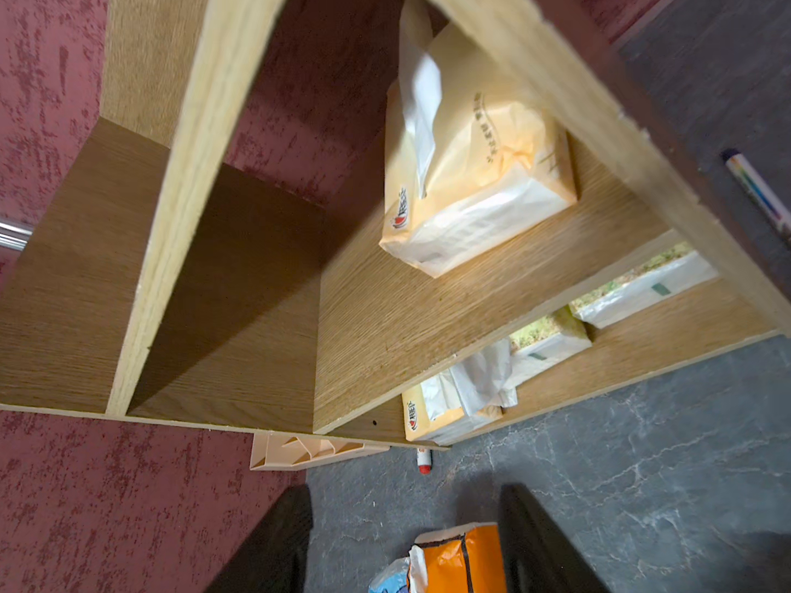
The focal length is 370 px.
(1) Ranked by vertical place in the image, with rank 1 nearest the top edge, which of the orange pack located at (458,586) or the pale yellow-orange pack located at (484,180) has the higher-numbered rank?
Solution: The orange pack.
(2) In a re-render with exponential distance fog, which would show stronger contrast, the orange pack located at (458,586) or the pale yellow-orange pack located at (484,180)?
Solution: The pale yellow-orange pack.
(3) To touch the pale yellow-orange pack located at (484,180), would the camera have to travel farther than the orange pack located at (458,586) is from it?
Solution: No.
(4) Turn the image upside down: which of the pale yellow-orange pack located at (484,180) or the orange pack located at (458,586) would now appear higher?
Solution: The orange pack.
